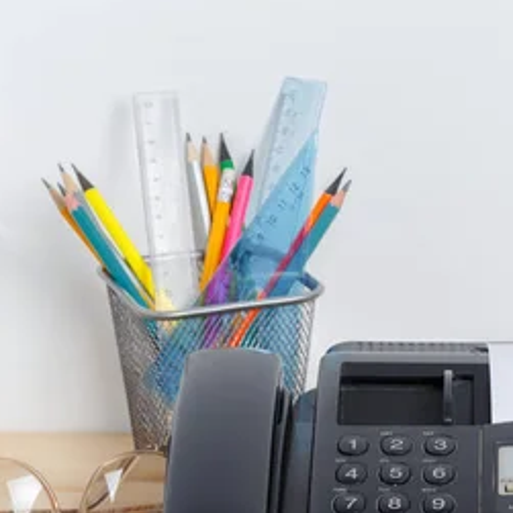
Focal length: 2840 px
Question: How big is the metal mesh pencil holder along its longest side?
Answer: 0.11 m

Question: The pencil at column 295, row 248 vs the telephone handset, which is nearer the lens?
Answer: The telephone handset

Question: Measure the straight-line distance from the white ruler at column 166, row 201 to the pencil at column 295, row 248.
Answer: 0.08 m

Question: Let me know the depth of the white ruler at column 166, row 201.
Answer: 1.51 m

